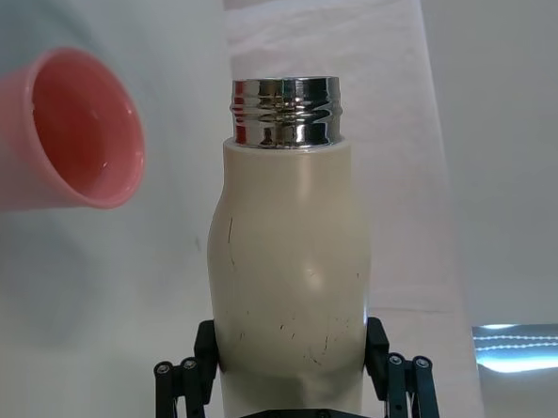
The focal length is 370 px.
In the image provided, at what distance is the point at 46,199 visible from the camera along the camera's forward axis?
149mm

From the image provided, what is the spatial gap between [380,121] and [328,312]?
500mm

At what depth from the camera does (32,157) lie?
129 millimetres

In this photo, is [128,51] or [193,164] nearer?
[128,51]

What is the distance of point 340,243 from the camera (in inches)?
5.30

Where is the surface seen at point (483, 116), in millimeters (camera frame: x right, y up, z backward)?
(437, 200, -793)

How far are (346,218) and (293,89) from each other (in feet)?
0.162

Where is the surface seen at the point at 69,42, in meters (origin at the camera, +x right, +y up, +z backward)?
(-0.151, 0.120, -0.263)

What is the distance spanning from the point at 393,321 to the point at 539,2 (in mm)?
739

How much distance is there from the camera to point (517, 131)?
2.545ft

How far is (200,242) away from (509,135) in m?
0.704

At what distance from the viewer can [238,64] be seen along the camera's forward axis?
653 millimetres

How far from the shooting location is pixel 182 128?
0.413 meters

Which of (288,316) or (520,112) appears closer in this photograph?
(288,316)

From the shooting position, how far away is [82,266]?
246 millimetres

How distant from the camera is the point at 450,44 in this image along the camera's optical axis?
2.687 ft

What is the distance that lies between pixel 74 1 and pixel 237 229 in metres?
0.256

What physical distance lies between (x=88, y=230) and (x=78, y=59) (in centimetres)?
13.8

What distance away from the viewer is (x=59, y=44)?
254 millimetres

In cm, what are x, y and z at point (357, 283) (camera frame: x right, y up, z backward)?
(3.0, -2.9, -14.2)

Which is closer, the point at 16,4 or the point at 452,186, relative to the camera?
the point at 16,4

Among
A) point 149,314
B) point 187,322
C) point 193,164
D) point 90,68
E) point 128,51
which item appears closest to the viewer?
point 90,68

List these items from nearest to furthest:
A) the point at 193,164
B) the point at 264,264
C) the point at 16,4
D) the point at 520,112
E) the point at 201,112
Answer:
the point at 264,264 < the point at 16,4 < the point at 193,164 < the point at 201,112 < the point at 520,112
